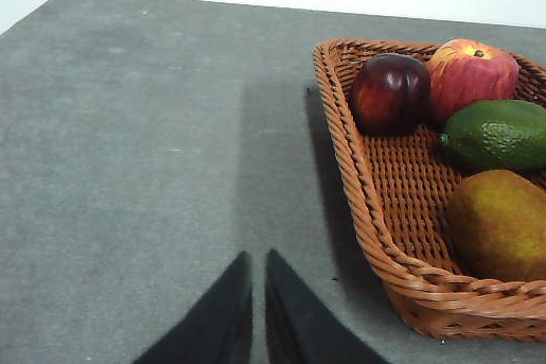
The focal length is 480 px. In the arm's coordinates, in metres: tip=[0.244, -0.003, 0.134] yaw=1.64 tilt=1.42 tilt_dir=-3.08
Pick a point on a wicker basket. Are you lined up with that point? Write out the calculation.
Wicker basket: pixel (389, 202)
Spot straight below the gripper: below the image
Gap right in the image ≈ 0.092 m
Gap up in the image ≈ 0.171 m
Image right, in the arm's axes = (cos(yaw), sin(yaw)) = (cos(1.64), sin(1.64)) = (-0.069, 0.998)
Image up, in the arm's axes = (-sin(yaw), cos(yaw)) = (-0.998, -0.069)
Move = gap right · image right + gap up · image up = 0.092 · (-0.069, 0.998) + 0.171 · (-0.998, -0.069) = (-0.177, 0.080) m
Target = tip + move = (0.244, -0.003) + (-0.177, 0.080) = (0.067, 0.077) m
Length of the move = √((-0.177)² + 0.080²) = 0.194 m
Lined up (within 0.02 m)? 0.194 ≥ 0.02, so no
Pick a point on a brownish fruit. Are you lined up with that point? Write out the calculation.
Brownish fruit: pixel (512, 225)
Spot straight below the gripper: below the image
Gap right in the image ≈ 0.133 m
Gap up in the image ≈ 0.104 m
Image right, in the arm's axes = (cos(yaw), sin(yaw)) = (cos(1.64), sin(1.64)) = (-0.069, 0.998)
Image up, in the arm's axes = (-sin(yaw), cos(yaw)) = (-0.998, -0.069)
Move = gap right · image right + gap up · image up = 0.133 · (-0.069, 0.998) + 0.104 · (-0.998, -0.069) = (-0.113, 0.126) m
Target = tip + move = (0.244, -0.003) + (-0.113, 0.126) = (0.131, 0.123) m
Length of the move = √((-0.113)² + 0.126²) = 0.169 m
Lined up (within 0.02 m)? 0.169 ≥ 0.02, so no
